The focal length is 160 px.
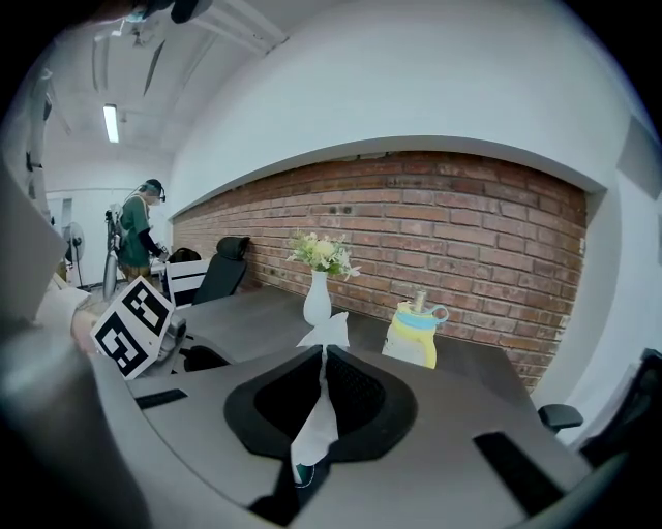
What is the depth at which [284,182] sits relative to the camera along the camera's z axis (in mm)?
802

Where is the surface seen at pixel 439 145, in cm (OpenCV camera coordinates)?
(36.6, -41.1, 37.0)

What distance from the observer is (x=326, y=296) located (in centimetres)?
54.5

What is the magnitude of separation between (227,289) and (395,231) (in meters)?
0.914

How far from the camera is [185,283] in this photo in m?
0.922

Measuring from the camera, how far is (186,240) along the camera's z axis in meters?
1.972

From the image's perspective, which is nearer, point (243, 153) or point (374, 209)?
point (374, 209)

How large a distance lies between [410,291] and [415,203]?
1.108 ft

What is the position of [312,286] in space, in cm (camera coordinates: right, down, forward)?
(-5.6, 6.3, 54.5)

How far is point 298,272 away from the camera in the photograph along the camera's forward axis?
32.53 inches

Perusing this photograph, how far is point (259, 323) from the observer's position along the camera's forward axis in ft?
1.697

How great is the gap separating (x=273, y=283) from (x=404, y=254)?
749 mm

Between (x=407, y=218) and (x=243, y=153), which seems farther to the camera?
(x=243, y=153)

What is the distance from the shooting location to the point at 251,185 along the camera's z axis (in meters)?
0.954

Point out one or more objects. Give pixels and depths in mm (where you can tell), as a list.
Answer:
- person (134, 234)
- tissue (309, 433)
- brick wall (464, 226): 433 mm

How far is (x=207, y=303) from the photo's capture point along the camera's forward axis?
59.8 cm

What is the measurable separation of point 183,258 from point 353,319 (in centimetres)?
132.6

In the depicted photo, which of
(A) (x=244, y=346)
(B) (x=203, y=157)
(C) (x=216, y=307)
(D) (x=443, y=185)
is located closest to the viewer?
(A) (x=244, y=346)
